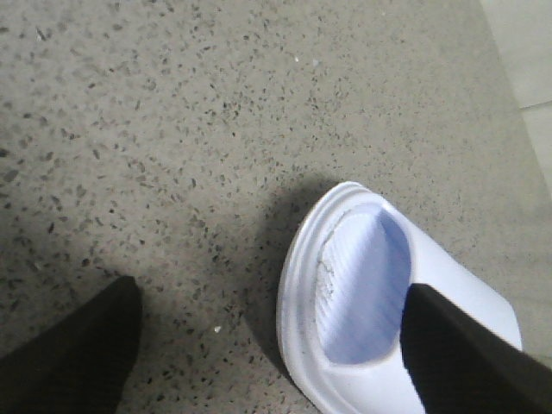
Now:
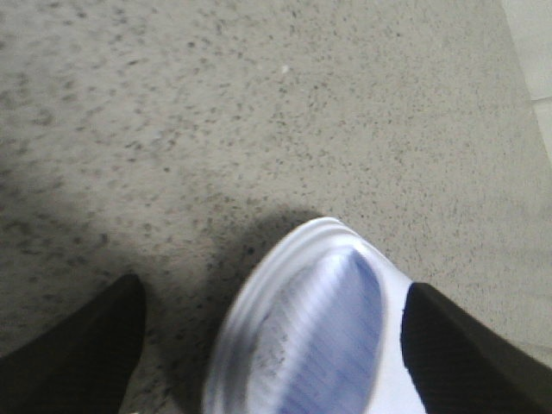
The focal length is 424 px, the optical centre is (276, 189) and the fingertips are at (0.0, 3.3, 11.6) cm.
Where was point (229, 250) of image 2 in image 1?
[280, 206]
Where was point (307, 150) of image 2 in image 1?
[335, 131]
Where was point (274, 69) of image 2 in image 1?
[308, 61]
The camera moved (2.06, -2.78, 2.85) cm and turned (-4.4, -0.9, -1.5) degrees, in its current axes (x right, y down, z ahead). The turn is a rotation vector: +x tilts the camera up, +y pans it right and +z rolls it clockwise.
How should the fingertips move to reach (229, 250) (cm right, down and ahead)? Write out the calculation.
Match in image 1: (280, 206)
Lens distortion: small
Without the rotation = (280, 206) rotated by (4.4, 0.9, 1.5) degrees = (287, 174)
Parallax in y = 174 − 250 = -76 px
Pixels from centre = 174 − 189 = -15 px
Depth = (focal length × move down − pixels from centre × move ahead) / parallax = (424 × (-2.78) − (-15) × 2.85) / (-76) = (-1178.72 − (-42.75)) / (-76) = -1135.97 / (-76) = 14.9 cm
Right of the camera = (x − centre x) × depth / focal length = (229 − 276) × 14.9 / 424 = -1.7 cm
Down from the camera = (y − centre y) × depth / focal length = (250 − 189) × 14.9 / 424 = 2.1 cm
From the fingertips = (right, down, depth) − fingertips = (-1.7, 2.1, 14.9) − (0.0, 3.3, 11.6) = (-1.7, -1.2, 3.3) cm
Between the fingers? no
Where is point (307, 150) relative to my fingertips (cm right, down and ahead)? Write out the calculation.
Match in image 1: (335, 131)
Lens distortion: small
Without the rotation = (335, 131) rotated by (4.4, 0.9, 1.5) degrees = (345, 99)
Parallax in y = 99 − 150 = -51 px
Pixels from centre = 99 − 189 = -90 px
Depth = (focal length × move down − pixels from centre × move ahead) / parallax = (424 × (-2.78) − (-90) × 2.85) / (-51) = (-1178.72 − (-256.5)) / (-51) = -922.22 / (-51) = 18.1 cm
Right of the camera = (x − centre x) × depth / focal length = (307 − 276) × 18.1 / 424 = 1.3 cm
Down from the camera = (y − centre y) × depth / focal length = (150 − 189) × 18.1 / 424 = -1.7 cm
From the fingertips = (right, down, depth) − fingertips = (1.3, -1.7, 18.1) − (0.0, 3.3, 11.6) = (1.3, -5.0, 6.5) cm
Between the fingers? no
